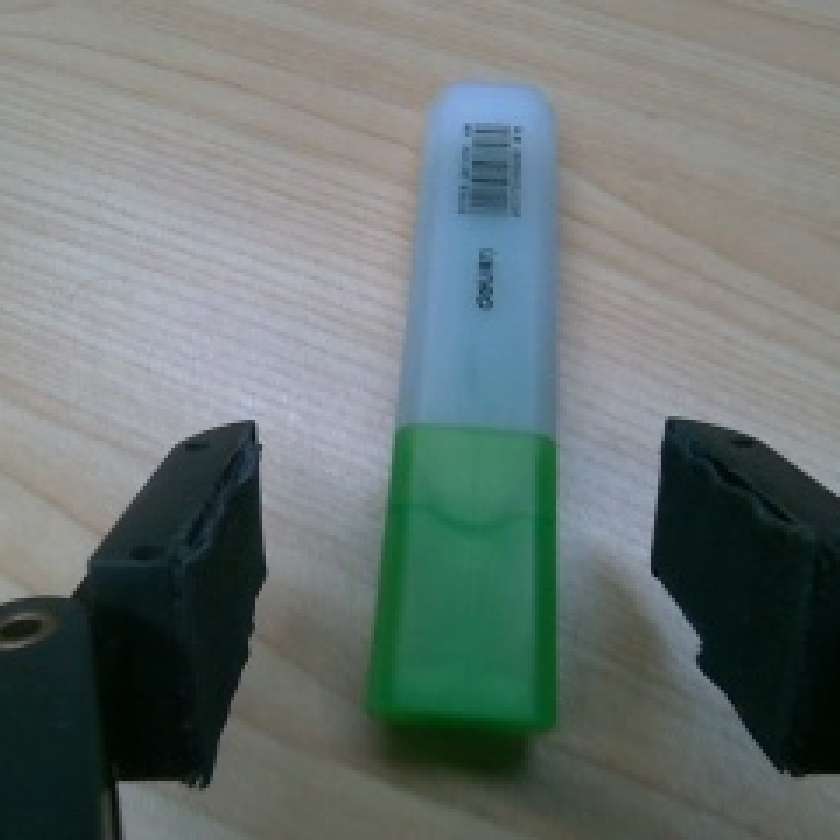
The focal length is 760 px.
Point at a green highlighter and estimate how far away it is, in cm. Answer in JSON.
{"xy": [463, 617], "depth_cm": 9.8}
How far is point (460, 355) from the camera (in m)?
0.116
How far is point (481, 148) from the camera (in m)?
0.135
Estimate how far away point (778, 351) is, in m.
0.134
